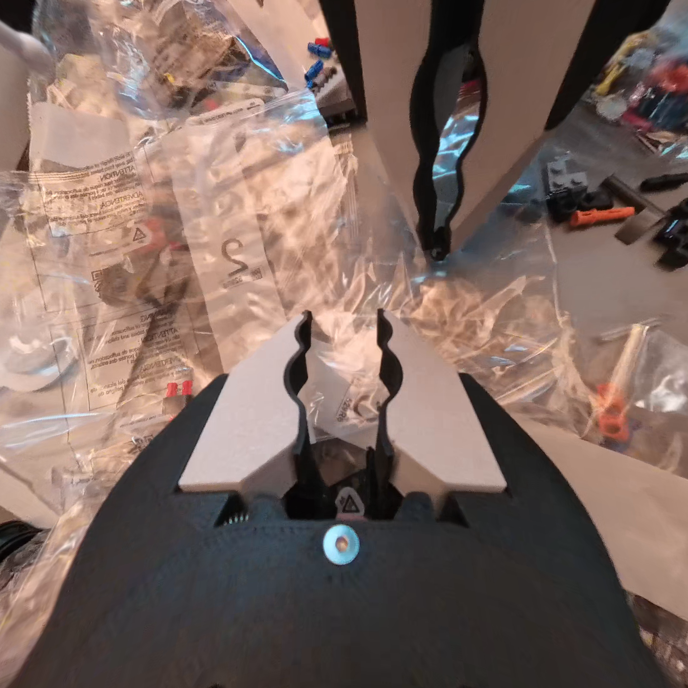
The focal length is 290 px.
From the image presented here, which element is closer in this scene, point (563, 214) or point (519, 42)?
point (519, 42)

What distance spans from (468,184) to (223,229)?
135 millimetres

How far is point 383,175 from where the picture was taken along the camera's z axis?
0.170m

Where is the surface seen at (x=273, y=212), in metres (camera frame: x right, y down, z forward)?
(-0.043, -0.080, 0.175)

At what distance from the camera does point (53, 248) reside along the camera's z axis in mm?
181

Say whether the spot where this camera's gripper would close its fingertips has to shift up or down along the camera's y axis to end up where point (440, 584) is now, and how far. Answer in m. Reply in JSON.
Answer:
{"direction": "down", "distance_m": 0.053}

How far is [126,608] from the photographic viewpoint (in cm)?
4.2

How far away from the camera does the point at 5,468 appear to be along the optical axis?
0.627 ft

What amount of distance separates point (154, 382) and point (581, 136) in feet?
0.895

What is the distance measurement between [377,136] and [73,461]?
0.248 meters

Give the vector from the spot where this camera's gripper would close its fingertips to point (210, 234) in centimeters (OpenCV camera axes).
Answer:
(-8.0, -5.0, 2.1)

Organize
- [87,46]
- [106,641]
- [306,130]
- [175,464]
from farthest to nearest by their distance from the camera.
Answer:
[87,46] > [306,130] > [175,464] > [106,641]

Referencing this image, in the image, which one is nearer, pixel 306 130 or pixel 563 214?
pixel 563 214

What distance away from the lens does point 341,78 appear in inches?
6.68

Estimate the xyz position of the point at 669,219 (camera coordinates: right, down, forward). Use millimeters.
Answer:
(151, -58, 134)

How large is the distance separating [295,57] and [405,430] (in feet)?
0.822

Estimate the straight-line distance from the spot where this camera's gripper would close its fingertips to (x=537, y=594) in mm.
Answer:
124

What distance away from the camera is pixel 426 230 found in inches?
5.35

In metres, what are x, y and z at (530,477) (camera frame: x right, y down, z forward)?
(0.041, 0.029, 0.064)

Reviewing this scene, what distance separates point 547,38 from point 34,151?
0.278m

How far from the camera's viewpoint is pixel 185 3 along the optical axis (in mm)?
192

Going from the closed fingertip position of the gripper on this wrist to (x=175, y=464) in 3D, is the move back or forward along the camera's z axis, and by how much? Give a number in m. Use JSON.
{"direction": "back", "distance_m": 0.086}

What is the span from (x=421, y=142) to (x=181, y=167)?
0.150 metres

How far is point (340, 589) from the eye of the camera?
44 millimetres

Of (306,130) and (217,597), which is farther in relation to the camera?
(306,130)

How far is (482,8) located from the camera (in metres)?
0.075

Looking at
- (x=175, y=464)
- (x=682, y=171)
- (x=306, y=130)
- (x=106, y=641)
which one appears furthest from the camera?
(x=306, y=130)
